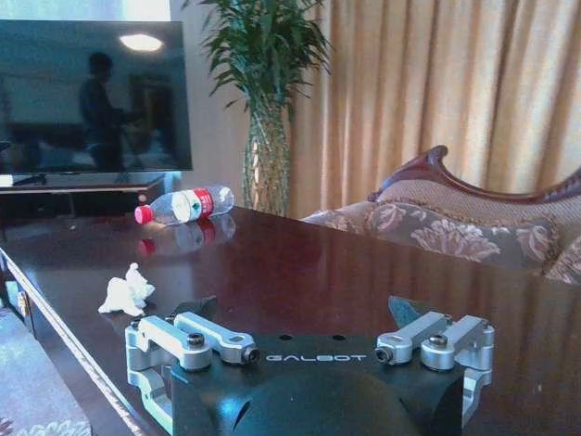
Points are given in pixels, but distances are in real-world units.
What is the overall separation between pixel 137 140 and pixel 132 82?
1.188 feet

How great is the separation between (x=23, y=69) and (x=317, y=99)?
73.00 inches

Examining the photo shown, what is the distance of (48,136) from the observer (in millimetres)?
2185

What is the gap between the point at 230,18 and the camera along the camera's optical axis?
81.00 inches

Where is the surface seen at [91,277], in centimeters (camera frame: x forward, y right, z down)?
(48.1, -26.8, 8.0)

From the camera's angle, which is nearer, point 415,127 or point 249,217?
point 249,217

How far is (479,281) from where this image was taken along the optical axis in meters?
0.448

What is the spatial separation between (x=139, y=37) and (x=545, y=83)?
228.0cm

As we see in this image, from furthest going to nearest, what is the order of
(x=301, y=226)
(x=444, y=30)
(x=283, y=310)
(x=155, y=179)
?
1. (x=155, y=179)
2. (x=444, y=30)
3. (x=301, y=226)
4. (x=283, y=310)

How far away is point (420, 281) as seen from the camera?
1.489 ft

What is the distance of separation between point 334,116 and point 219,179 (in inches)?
40.05

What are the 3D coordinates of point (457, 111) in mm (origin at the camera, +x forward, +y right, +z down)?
(2093, 961, -612)

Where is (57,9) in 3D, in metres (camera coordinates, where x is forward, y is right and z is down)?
(2.165, -1.409, -1.261)

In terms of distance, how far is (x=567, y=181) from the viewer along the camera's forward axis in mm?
1377

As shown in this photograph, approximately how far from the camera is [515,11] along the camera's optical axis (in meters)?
1.813

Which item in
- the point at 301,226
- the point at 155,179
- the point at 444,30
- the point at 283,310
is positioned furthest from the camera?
the point at 155,179

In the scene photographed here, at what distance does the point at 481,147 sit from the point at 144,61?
2.076 meters

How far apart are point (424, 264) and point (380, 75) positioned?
2130mm

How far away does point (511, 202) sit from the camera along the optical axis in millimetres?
1490

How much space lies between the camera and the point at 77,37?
213.1 cm

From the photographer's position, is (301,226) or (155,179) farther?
(155,179)

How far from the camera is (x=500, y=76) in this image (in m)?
1.895

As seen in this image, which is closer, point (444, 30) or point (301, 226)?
point (301, 226)
